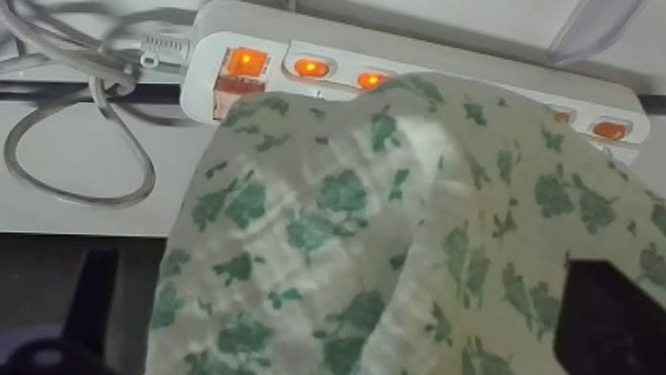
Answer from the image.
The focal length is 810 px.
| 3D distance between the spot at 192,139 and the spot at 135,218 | 11 centimeters. |
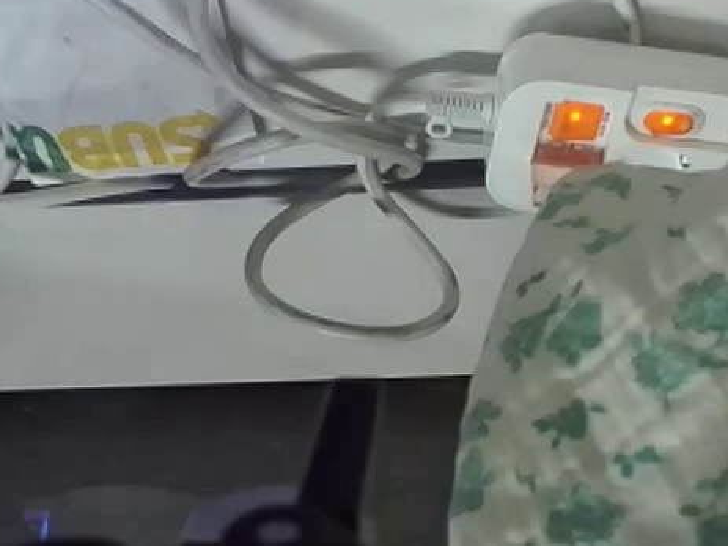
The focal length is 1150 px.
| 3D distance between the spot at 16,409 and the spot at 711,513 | 64 centimeters. |
